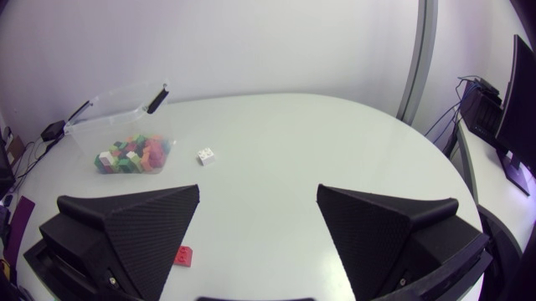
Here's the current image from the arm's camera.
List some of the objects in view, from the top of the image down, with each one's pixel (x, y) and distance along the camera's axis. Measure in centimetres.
- clear plastic container: [125, 130], 30.8 cm
- white toy brick: [206, 156], 42.2 cm
- white toy brick: [106, 158], 36.3 cm
- orange toy brick: [145, 163], 38.1 cm
- green toy brick: [124, 165], 38.3 cm
- orange toy brick: [183, 256], 23.8 cm

